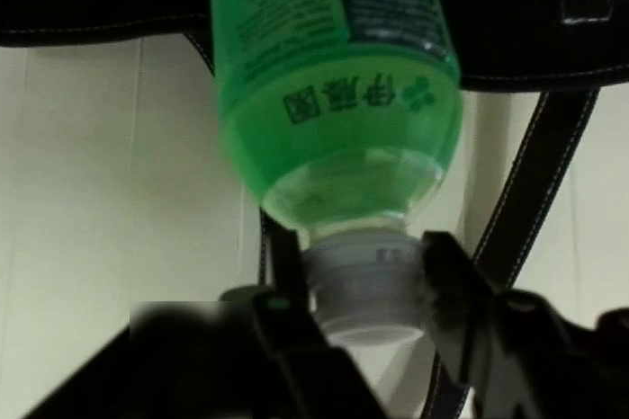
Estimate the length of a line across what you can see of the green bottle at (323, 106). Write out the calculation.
Real size ≈ 6.1 cm
Opposite edges: (219, 113), (462, 97)
Apparent size = √((462 - 219)² + (113 - 97)²) = 244 px
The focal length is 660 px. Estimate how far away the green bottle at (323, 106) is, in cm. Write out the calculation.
Distance = focal length · real size / apparent size = 660 · 6.1 / 244 = 16.5 cm
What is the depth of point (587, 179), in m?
0.509
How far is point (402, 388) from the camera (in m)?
0.490
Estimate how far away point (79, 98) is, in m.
0.468
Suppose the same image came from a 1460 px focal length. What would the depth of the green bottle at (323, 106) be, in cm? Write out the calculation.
Distance = focal length · real size / apparent size = 1460 · 6.1 / 244 = 36.5 cm
